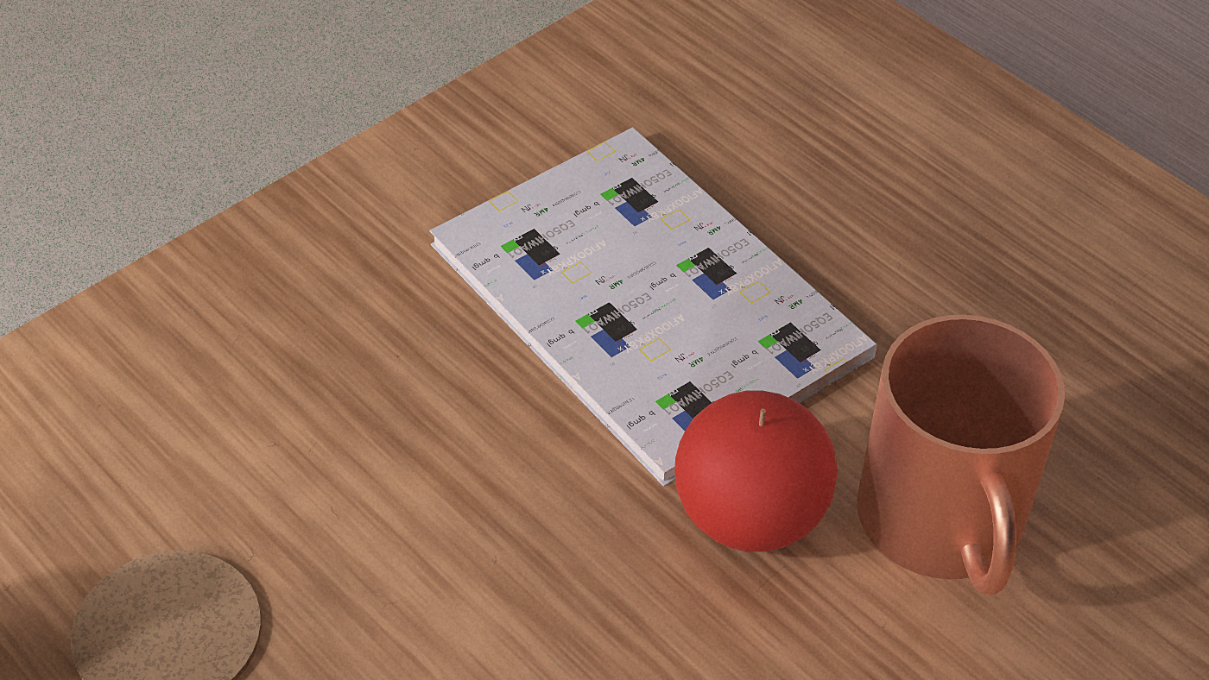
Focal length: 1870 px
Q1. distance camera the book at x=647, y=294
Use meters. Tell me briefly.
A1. 1.019 metres or so.

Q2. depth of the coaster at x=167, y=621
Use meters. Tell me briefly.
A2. Roughly 0.886 metres.

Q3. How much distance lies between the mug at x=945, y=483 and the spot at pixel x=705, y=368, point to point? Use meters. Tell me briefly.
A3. Roughly 0.170 metres in a straight line.

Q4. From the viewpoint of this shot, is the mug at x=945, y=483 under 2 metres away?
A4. Yes

